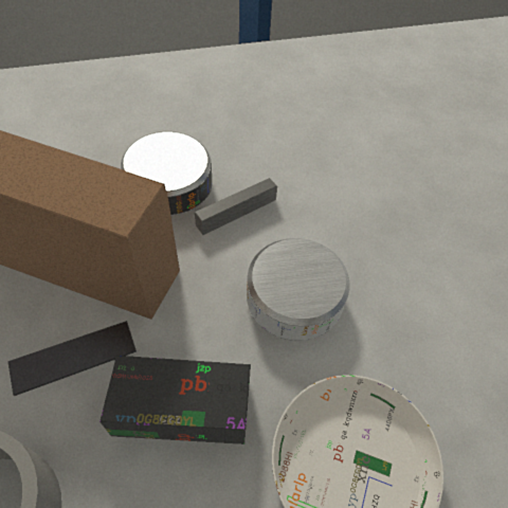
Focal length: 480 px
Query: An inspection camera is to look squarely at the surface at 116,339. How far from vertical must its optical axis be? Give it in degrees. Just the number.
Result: 0
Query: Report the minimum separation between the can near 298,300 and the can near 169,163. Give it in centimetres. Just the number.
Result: 9.1
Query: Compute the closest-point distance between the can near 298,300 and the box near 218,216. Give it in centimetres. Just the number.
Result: 5.9
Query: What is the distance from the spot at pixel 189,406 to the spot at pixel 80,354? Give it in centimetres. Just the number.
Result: 11.0
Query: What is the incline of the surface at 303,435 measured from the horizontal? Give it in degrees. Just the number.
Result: 0
